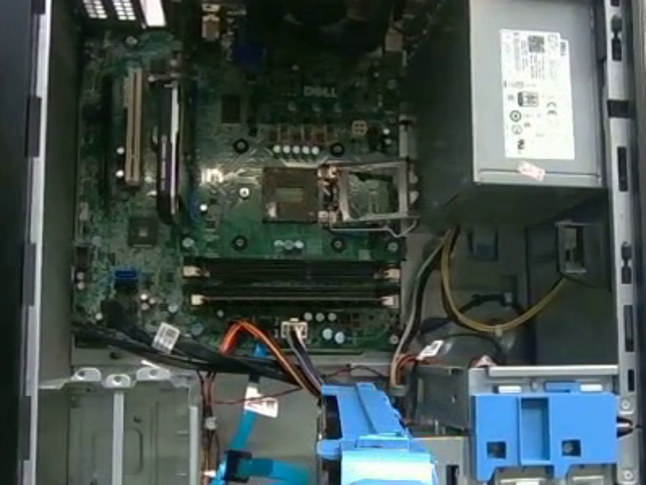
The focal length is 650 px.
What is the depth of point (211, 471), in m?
0.416
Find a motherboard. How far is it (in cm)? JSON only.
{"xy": [245, 182], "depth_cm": 49.1}
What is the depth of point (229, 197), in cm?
48.9
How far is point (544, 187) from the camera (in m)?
0.377
